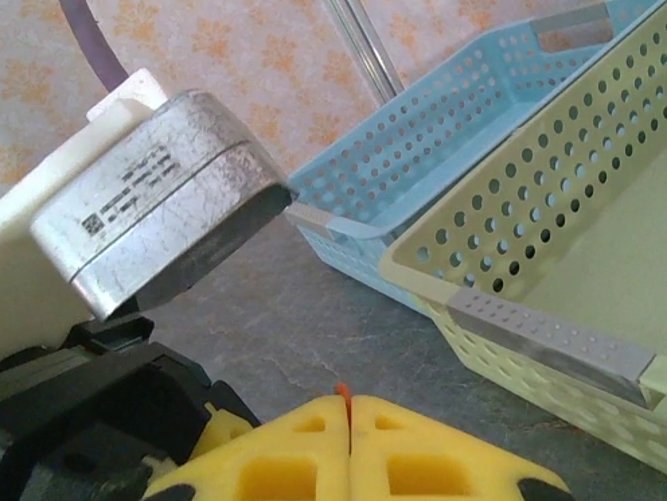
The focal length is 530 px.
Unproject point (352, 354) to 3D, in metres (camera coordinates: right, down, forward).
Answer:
(0.013, 0.069, 0.354)

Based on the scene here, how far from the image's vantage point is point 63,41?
0.598 m

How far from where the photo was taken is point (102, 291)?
0.309 ft

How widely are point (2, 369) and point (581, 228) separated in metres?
0.304

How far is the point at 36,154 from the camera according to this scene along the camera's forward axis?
608 millimetres

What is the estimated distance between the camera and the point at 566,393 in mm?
201

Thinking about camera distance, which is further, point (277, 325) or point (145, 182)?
point (277, 325)

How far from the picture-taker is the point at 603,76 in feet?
1.021

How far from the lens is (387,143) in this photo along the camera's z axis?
49.0 cm

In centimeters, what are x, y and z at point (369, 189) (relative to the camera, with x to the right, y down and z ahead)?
(3.3, -5.7, 49.0)

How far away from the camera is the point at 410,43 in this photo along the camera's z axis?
2.302ft

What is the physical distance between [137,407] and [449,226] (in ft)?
0.639

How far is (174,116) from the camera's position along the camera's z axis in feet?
0.312

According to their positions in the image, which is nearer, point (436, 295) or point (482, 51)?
point (436, 295)

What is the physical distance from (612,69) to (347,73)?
19.72 inches

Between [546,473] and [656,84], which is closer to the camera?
[546,473]

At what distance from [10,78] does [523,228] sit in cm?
57.6

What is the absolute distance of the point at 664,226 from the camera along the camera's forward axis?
0.937ft

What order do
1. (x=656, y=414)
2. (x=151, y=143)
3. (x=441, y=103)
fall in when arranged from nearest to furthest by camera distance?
(x=151, y=143), (x=656, y=414), (x=441, y=103)

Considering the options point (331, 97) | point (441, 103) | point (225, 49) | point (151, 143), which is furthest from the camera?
point (331, 97)

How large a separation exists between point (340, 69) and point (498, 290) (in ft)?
1.807

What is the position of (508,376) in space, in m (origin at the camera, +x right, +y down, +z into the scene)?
(0.081, 0.058, 0.243)

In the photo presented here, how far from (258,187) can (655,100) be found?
33.8 cm
